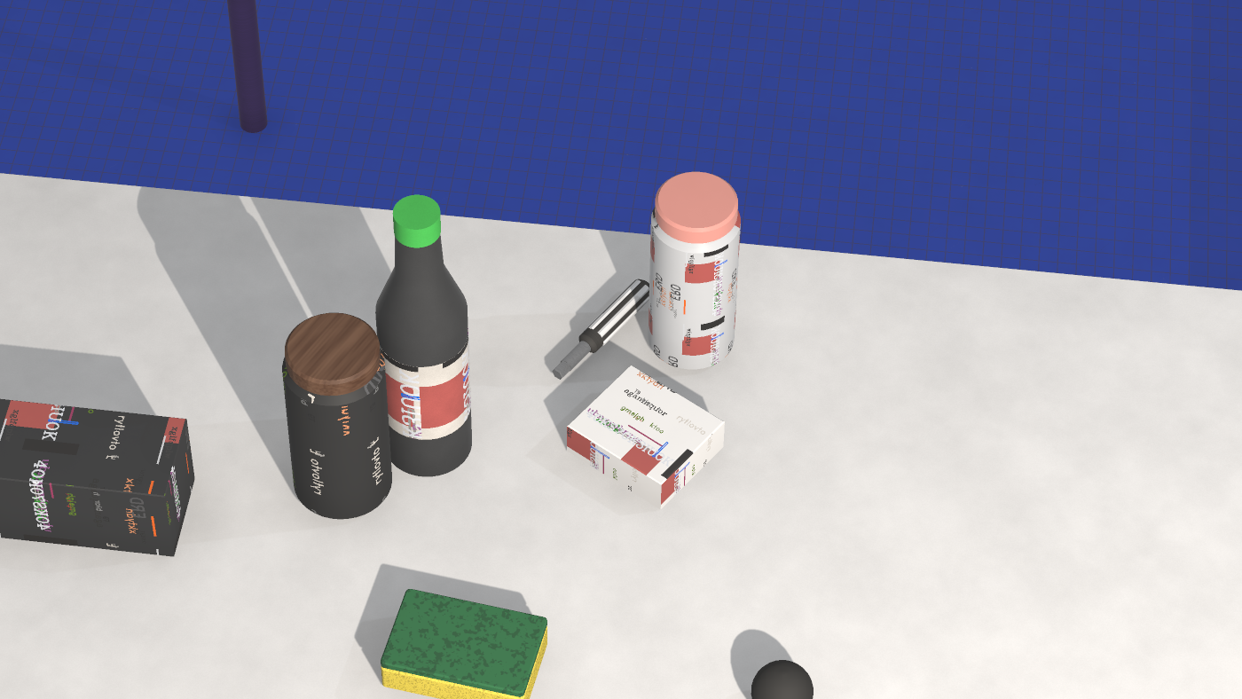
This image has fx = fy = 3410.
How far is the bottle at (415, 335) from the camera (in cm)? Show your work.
Real span ≈ 5.8 cm
Edges: (378, 338), (468, 333)
Span in the image = √((468 − 378)² + (338 − 333)²) = 90 px
Depth = focal length × real span / span in the image = 3410 × 5.8 / 90 = 219.8 cm
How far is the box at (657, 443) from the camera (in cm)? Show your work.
Real span ≈ 8.7 cm
Edges: (592, 402), (699, 470)
Span in the image = √((699 − 592)² + (470 − 402)²) = 127 px
Depth = focal length × real span / span in the image = 3410 × 8.7 / 127 = 233.6 cm
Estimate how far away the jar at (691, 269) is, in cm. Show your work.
Real span ≈ 5.9 cm
Edges: (649, 269), (737, 271)
Span in the image = √((737 − 649)² + (271 − 269)²) = 88 px
Depth = focal length × real span / span in the image = 3410 × 5.9 / 88 = 228.6 cm
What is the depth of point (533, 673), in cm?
218.3
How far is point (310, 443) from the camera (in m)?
2.219
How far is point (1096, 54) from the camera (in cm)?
355.2
